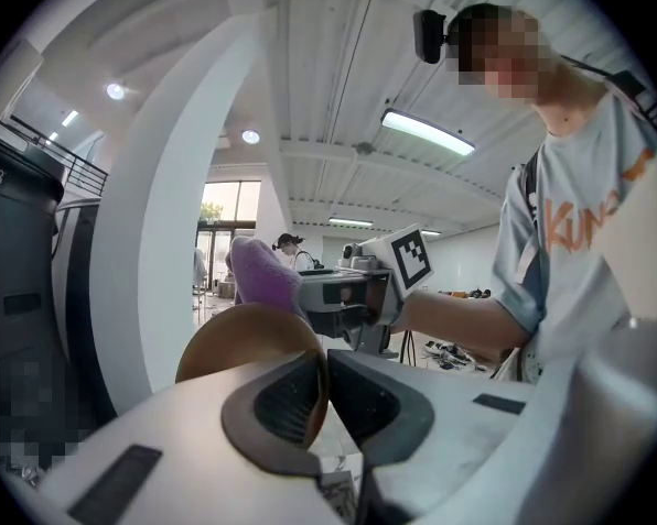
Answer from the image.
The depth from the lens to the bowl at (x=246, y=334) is 0.111 m.
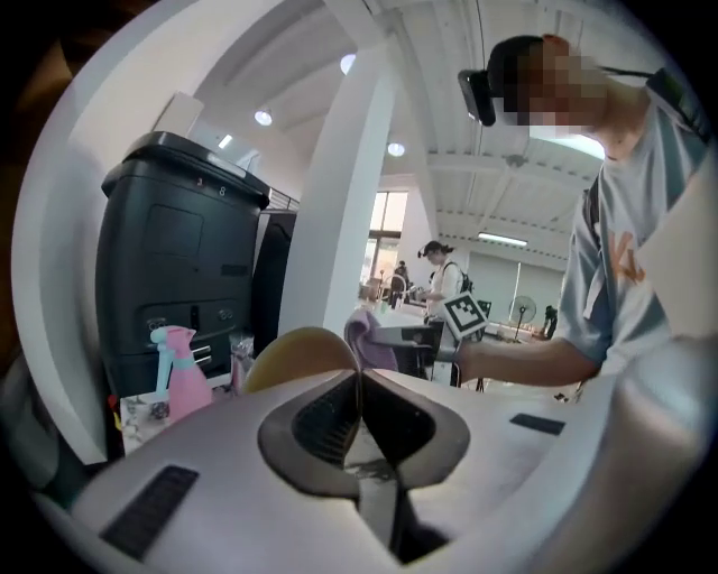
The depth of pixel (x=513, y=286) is 3.833 m.
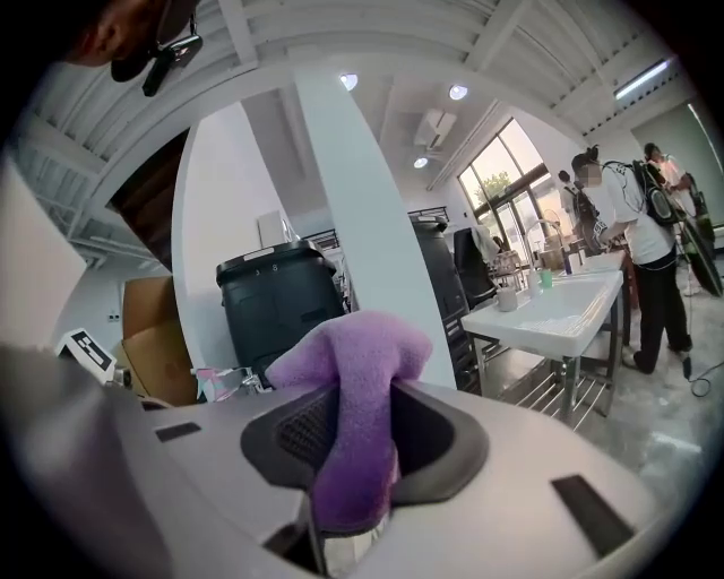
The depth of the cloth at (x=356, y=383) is 0.086 m.
